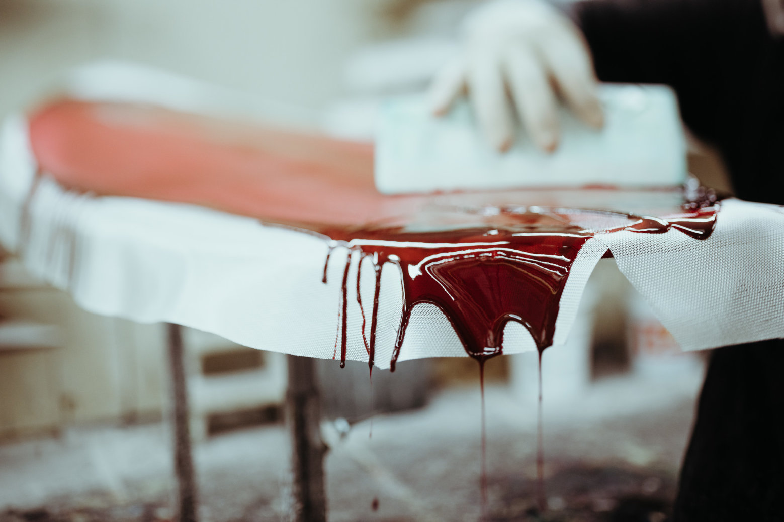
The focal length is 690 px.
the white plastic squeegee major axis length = 0.215m
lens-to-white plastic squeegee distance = 0.472m
